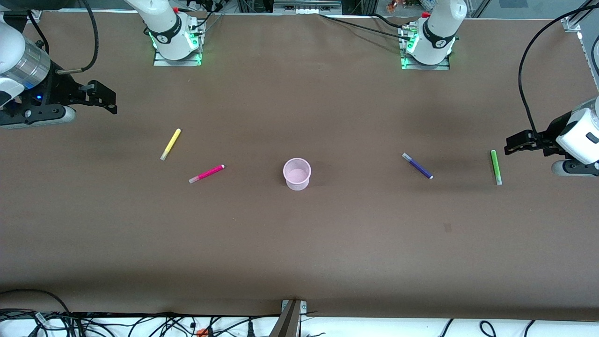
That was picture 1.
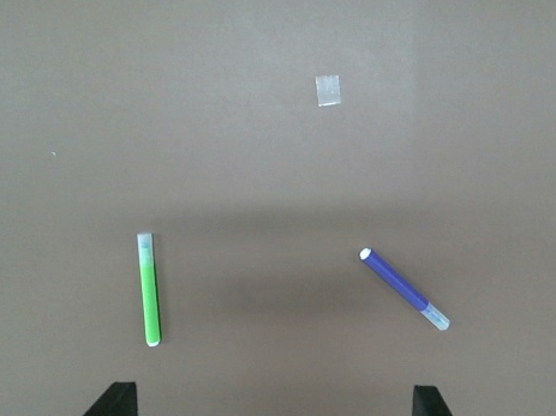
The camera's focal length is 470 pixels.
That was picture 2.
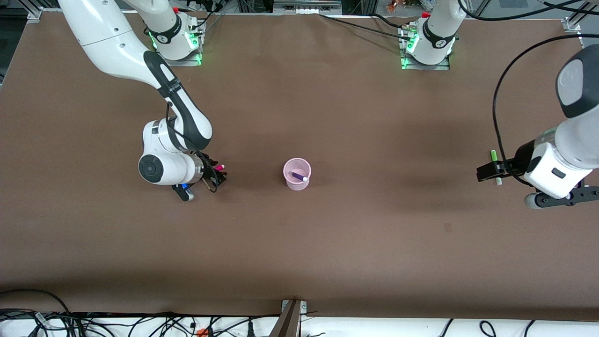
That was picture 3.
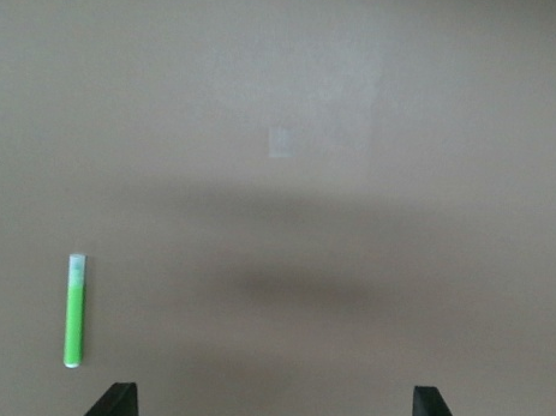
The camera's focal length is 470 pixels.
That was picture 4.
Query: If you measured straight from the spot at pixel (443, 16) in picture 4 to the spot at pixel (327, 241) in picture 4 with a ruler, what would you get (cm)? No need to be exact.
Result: 26 centimeters
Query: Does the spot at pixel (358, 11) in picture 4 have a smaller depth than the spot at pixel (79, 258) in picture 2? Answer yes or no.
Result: yes
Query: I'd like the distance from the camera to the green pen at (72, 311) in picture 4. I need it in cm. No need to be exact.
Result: 53 centimeters
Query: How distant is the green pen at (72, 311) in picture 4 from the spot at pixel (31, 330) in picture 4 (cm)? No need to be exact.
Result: 6 centimeters
